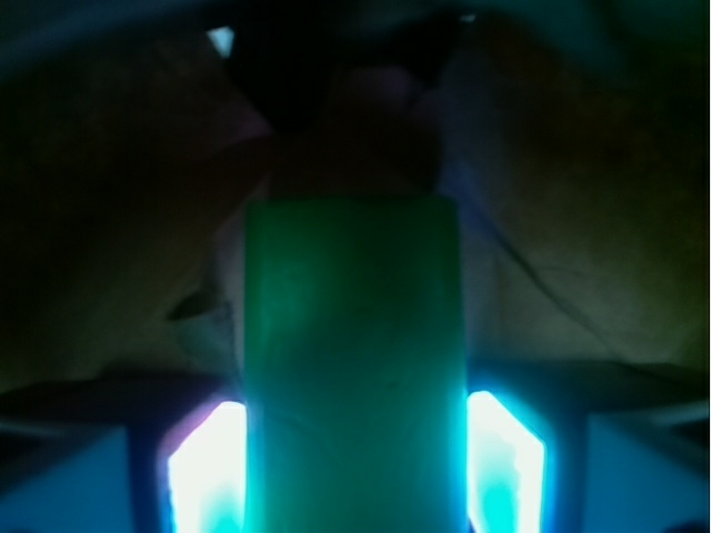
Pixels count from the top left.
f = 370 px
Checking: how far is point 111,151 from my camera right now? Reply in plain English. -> Close to 6.7 cm.
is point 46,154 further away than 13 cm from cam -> nope
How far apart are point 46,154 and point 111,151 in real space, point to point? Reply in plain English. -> They're about 1.3 cm apart.
